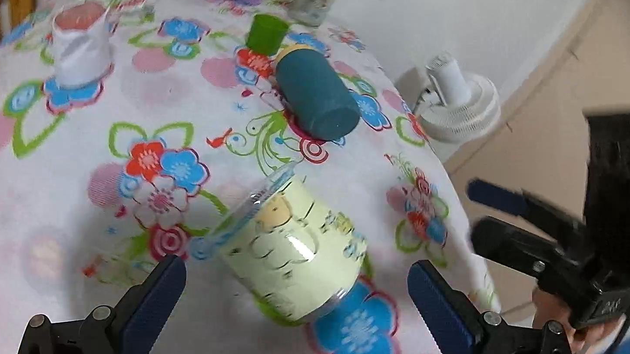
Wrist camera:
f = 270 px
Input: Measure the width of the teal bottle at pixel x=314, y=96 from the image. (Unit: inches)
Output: About 2.5 in
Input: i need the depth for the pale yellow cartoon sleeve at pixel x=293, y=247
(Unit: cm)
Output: About 12.3 cm
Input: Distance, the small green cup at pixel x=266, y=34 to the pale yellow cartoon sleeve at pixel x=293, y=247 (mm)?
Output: About 301 mm
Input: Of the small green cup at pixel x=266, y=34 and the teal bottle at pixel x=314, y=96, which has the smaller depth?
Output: The teal bottle
